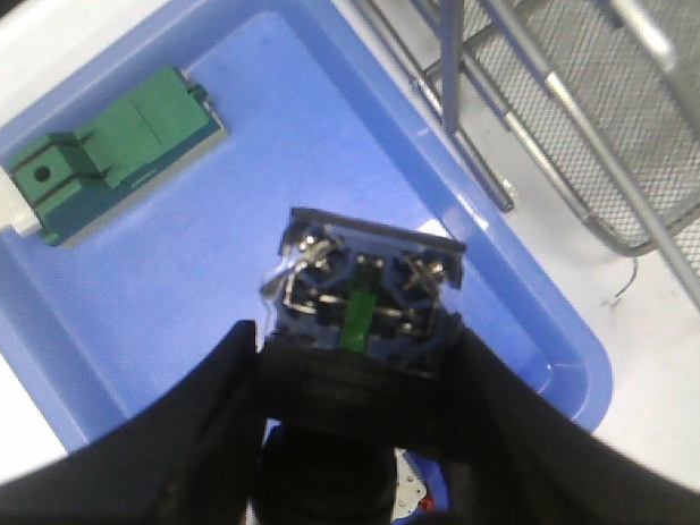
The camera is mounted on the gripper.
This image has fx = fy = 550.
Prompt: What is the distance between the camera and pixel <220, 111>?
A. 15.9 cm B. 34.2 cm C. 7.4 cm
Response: B

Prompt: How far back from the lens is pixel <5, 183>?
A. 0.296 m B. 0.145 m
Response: A

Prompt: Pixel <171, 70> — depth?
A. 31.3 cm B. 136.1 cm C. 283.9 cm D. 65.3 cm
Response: A

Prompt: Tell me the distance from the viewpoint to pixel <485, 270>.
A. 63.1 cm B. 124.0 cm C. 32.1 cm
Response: C

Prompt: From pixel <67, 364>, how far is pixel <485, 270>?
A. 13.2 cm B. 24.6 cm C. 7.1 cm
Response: B

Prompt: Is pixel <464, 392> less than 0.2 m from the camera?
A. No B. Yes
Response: B

